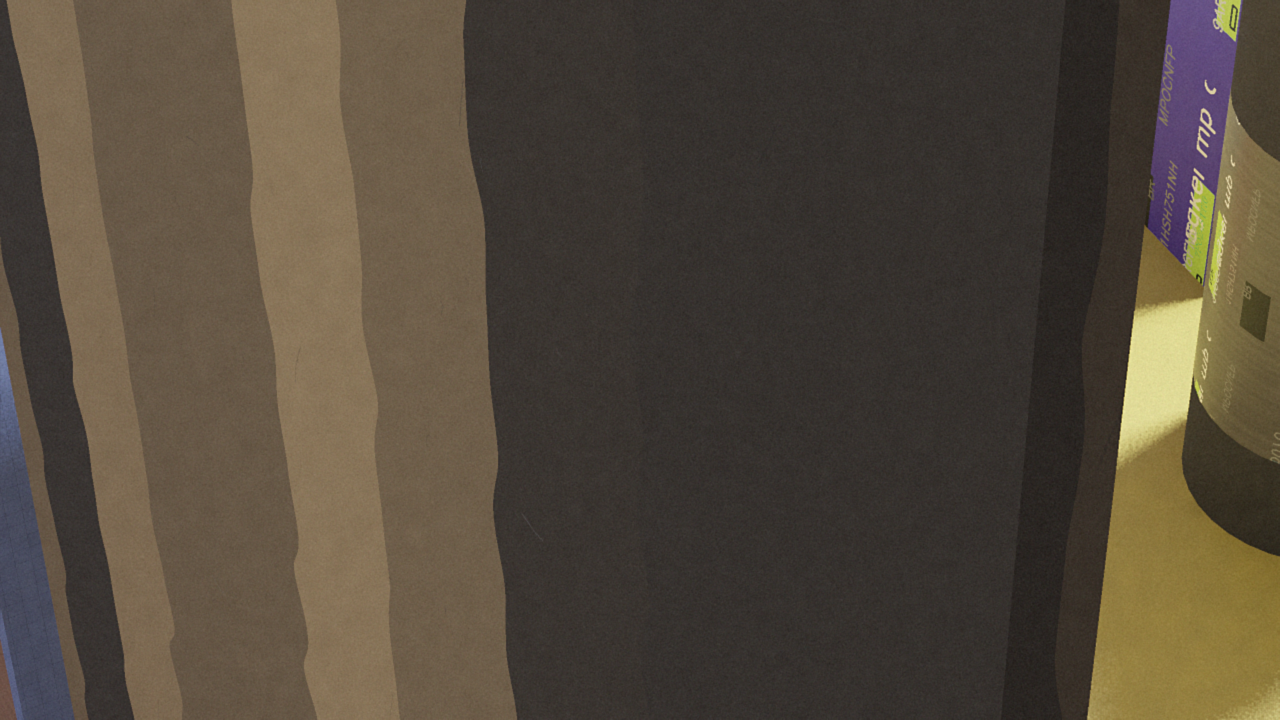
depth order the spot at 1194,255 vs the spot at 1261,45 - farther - the spot at 1194,255
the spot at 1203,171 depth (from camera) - 45.6 inches
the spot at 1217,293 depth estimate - 41.4 inches
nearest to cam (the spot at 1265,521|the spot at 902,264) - the spot at 902,264
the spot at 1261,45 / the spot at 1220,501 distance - 7.0 inches
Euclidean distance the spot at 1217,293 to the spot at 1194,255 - 5.3 inches
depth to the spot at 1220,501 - 43.0 inches
